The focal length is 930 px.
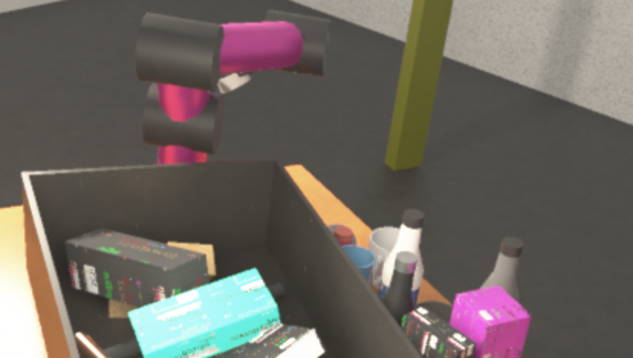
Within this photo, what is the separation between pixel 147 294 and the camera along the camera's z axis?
1.31 m

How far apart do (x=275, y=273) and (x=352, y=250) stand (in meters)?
0.17

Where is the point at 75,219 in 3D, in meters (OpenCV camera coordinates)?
(-0.373, 0.065, 1.488)

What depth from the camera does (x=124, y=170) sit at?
1.48 metres

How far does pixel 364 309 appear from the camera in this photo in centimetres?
126.8

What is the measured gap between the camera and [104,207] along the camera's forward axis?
1.50 m

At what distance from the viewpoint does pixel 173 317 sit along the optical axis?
1190 millimetres

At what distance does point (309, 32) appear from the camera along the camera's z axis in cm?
176.4

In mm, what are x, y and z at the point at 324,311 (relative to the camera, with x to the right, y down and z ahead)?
(12, 201, 1406)

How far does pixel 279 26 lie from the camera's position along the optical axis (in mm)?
1726

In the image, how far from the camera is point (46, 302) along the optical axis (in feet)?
4.15

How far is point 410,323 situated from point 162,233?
538mm
